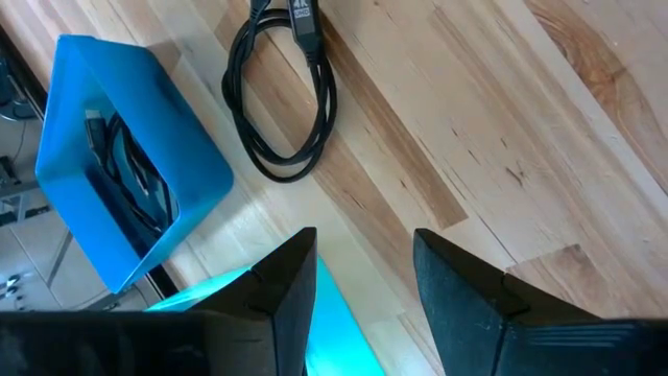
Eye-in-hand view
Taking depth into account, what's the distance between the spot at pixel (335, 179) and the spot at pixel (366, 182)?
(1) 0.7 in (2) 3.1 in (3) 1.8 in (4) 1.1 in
(4) 1.1 in

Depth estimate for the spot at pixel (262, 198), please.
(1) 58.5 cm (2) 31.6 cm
(2) 31.6 cm

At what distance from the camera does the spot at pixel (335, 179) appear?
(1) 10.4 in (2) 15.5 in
(1) 10.4 in

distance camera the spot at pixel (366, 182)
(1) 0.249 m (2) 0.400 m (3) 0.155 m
(1) 0.249 m

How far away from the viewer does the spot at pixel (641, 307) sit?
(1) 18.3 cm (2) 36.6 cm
(1) 18.3 cm

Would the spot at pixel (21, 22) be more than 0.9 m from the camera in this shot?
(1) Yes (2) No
(2) No

